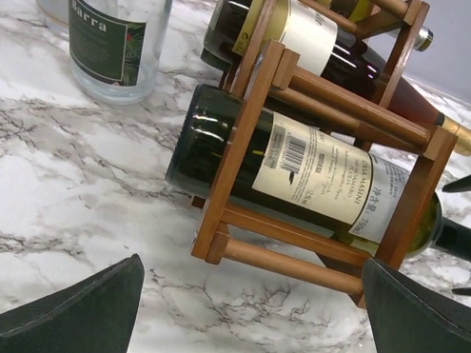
A cursor meant for the olive wine bottle at (x=304, y=177) was placed on the labelled bottle at (x=118, y=25) by mistake. Which direction, as seen in this photo, corrects it: right or left?
right
Scanning the photo from the right edge inward, does the labelled bottle at (x=118, y=25) show up earlier than the olive wine bottle at (x=304, y=177)?
no
If a waterline drawn on the image rose steadily from its bottom edge, which of the labelled bottle at (x=118, y=25) or the olive wine bottle at (x=304, y=177) would it reach first?
the olive wine bottle
